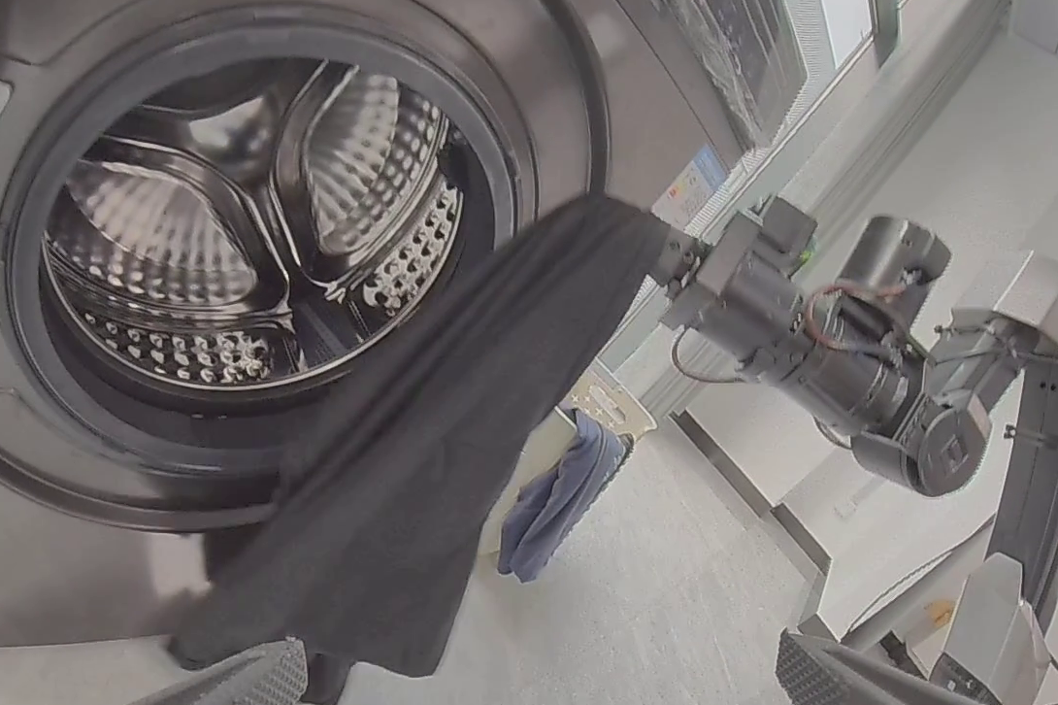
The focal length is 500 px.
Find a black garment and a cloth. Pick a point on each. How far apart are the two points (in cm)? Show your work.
Black garment: at (360, 561), depth: about 31.4 cm
Cloth: at (554, 499), depth: about 74.8 cm
Difference in the image plane: about 15.7 cm
Depth difference = 74.8 - 31.4 = 43.4 cm
Straight-line distance = sqrt(difference in the image plane^2 + depth difference^2) = sqrt(15.7^2 + 43.4^2) = 46.2 cm
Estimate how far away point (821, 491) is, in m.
2.265
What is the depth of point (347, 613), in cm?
32.6
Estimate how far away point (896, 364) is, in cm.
25.1
